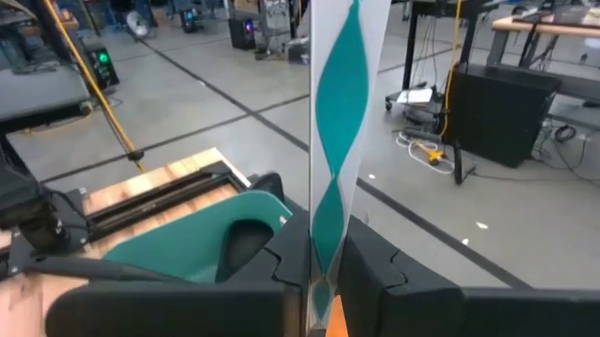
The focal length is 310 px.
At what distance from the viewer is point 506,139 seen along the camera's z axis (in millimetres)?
2101

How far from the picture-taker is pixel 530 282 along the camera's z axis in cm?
141.1

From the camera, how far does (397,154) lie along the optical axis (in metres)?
2.38

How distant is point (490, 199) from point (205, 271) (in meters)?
1.92

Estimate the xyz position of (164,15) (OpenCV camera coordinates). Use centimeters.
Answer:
(-287.2, -324.5, 650.6)

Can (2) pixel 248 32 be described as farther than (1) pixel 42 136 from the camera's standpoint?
Yes

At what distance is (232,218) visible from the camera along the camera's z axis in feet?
1.68

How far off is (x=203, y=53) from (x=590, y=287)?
559.2 cm

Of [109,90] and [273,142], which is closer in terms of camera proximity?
[273,142]

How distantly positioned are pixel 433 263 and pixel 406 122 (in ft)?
5.15

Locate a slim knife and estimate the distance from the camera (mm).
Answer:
(336, 122), 69 mm

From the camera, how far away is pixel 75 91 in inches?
36.91

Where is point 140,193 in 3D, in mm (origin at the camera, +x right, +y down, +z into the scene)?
(-367, 57, 705)

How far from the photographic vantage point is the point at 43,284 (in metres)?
0.53

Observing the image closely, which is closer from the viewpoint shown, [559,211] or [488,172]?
[559,211]

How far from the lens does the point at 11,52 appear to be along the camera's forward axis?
284.8 centimetres

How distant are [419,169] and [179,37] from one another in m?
6.17

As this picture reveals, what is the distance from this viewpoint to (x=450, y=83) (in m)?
2.16
